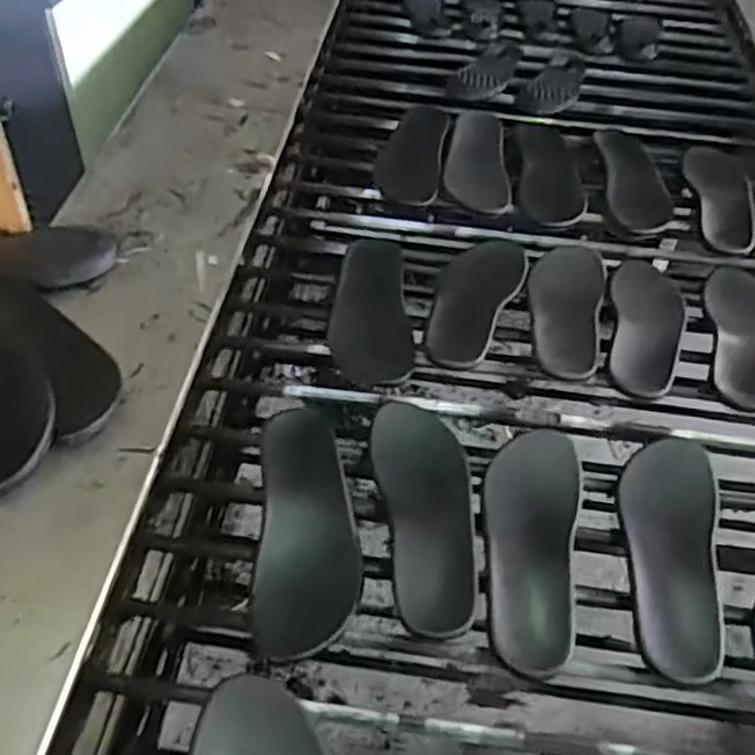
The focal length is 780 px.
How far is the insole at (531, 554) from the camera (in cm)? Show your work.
Edge pixels: (534, 430), (522, 675)
Actual size ≈ 22.1 cm
Size in pixels = sqrt((534 - 522)^2 + (675 - 430)^2) = 245 px
Depth = focal length * actual size / size in pixels = 780 * 22.1 / 245 = 70.4 cm
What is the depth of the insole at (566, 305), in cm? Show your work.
Edge pixels: (568, 246), (561, 379)
Actual size ≈ 15.9 cm
Size in pixels = sqrt((568 - 561)^2 + (379 - 246)^2) = 133 px
Depth = focal length * actual size / size in pixels = 780 * 15.9 / 133 = 93.2 cm
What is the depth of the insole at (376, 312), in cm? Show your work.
Edge pixels: (359, 240), (376, 385)
Actual size ≈ 17.0 cm
Size in pixels = sqrt((376 - 359)^2 + (385 - 240)^2) = 146 px
Depth = focal length * actual size / size in pixels = 780 * 17.0 / 146 = 90.8 cm
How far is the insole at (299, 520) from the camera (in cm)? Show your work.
Edge pixels: (310, 407), (290, 661)
Actual size ≈ 23.2 cm
Size in pixels = sqrt((310 - 290)^2 + (661 - 407)^2) = 255 px
Depth = focal length * actual size / size in pixels = 780 * 23.2 / 255 = 71.0 cm
